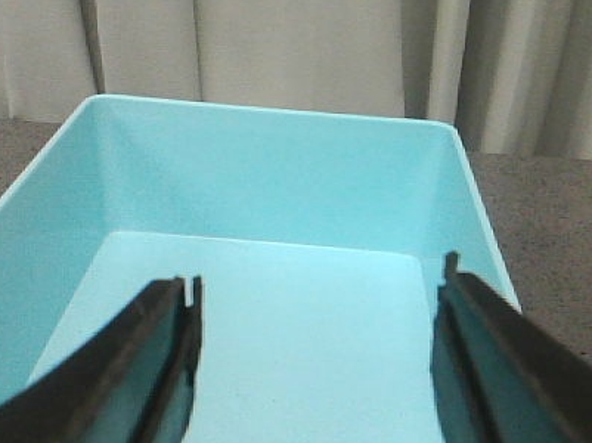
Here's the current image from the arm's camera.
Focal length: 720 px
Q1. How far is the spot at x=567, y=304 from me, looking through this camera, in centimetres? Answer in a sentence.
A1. The spot at x=567, y=304 sits 48.2 cm from the camera.

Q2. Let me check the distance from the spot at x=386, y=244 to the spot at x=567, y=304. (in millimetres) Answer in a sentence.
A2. In the real scene, the spot at x=386, y=244 and the spot at x=567, y=304 are separated by 125 mm, point to point.

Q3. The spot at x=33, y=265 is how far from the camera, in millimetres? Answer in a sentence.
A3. The spot at x=33, y=265 is at a depth of 389 mm.

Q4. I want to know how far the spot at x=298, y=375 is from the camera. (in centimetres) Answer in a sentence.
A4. The camera sees the spot at x=298, y=375 at a depth of 40.7 cm.

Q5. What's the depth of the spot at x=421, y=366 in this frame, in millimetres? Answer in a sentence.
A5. Seen from the camera, the spot at x=421, y=366 lies at a depth of 419 mm.

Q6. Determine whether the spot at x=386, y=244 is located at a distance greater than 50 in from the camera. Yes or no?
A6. No.

